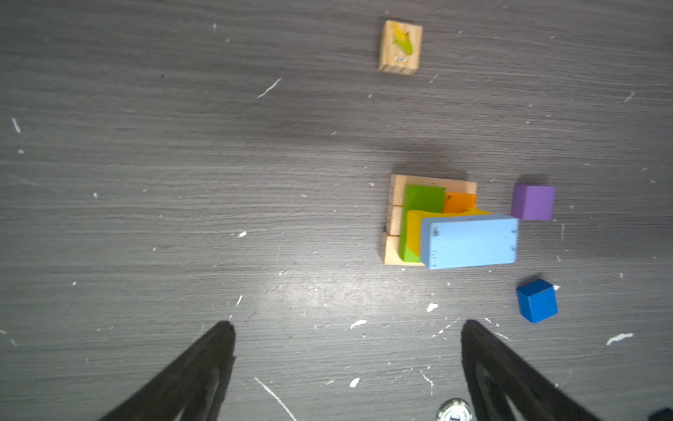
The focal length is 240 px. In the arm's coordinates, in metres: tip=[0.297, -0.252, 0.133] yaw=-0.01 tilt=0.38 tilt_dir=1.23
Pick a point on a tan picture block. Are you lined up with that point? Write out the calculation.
Tan picture block: at (400, 35)
Going straight down, the gripper lands at: (324, 246)
Gap right in the image ~ 0.060 m
Gap up in the image ~ 0.162 m
Image right, in the arm's axes = (cos(yaw), sin(yaw)) = (cos(-0.01), sin(-0.01)) = (1.000, -0.010)
Image up, in the arm's axes = (-sin(yaw), cos(yaw)) = (0.010, 1.000)
Move = gap right * image right + gap up * image up = 0.060 * (1.000, -0.010) + 0.162 * (0.010, 1.000) = (0.062, 0.161) m
New position = tip + move = (0.297, -0.252) + (0.062, 0.161) = (0.359, -0.091) m
Distance to move = sqrt(0.062**2 + 0.161**2) = 0.173 m
Lined up (within 0.02 m)? 0.173 >= 0.02, so no
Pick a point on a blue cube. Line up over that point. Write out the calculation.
Blue cube: at (536, 294)
Going straight down, the gripper lands at: (324, 246)
Gap right in the image ~ 0.207 m
Gap up in the image ~ -0.050 m
Image right, in the arm's axes = (cos(yaw), sin(yaw)) = (cos(-0.01), sin(-0.01)) = (1.000, -0.010)
Image up, in the arm's axes = (-sin(yaw), cos(yaw)) = (0.010, 1.000)
Move = gap right * image right + gap up * image up = 0.207 * (1.000, -0.010) + (-0.050) * (0.010, 1.000) = (0.206, -0.052) m
New position = tip + move = (0.297, -0.252) + (0.206, -0.052) = (0.503, -0.304) m
Distance to move = sqrt(0.206**2 + (-0.052)**2) = 0.212 m
Already lined up (within 0.02 m)? 0.212 >= 0.02, so no
